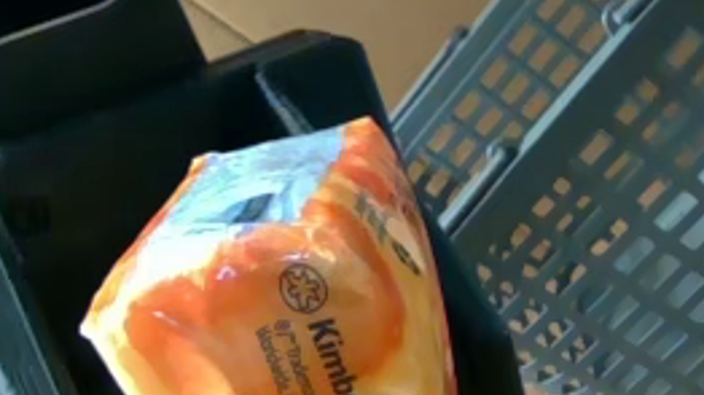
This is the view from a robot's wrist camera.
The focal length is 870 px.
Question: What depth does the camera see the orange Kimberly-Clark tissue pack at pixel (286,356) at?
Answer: 6.9 cm

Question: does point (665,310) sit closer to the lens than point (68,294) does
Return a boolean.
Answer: false

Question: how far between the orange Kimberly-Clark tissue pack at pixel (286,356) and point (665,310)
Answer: 53.0 cm

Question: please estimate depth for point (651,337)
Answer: 56.5 cm

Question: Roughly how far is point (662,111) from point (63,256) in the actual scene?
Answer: 40.7 cm

